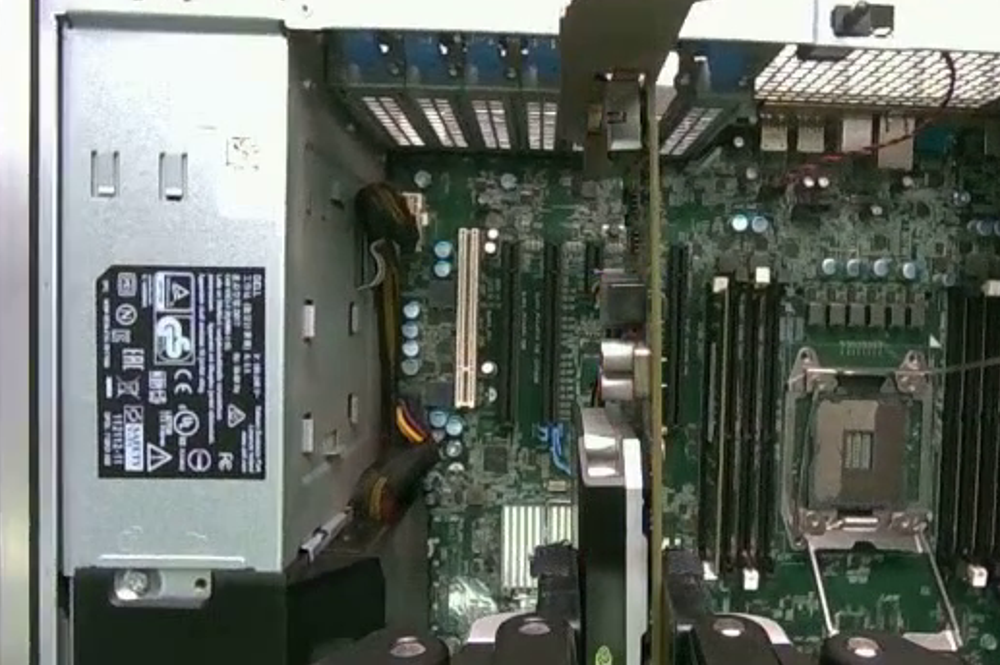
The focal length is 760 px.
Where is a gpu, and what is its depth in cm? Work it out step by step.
Pixel: (610, 520)
Edge pixels: (581, 591), (646, 588)
Apparent size = √((646 − 581)² + (591 − 588)²) = 65 px
Real size ≈ 1.1 cm
Depth = focal length × real size ÷ apparent size = 760 × 1.1 ÷ 65 = 12.9 cm
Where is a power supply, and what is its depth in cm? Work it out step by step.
Pixel: (171, 368)
Edge pixels: (215, 569), (220, 26)
Apparent size = √((220 − 215)² + (569 − 26)²) = 543 px
Real size ≈ 16.5 cm
Depth = focal length × real size ÷ apparent size = 760 × 16.5 ÷ 543 = 23.1 cm
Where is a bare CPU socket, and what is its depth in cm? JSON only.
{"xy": [859, 445], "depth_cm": 38.6}
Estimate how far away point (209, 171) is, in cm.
22.8
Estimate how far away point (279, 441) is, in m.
0.232
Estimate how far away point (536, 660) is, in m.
0.098
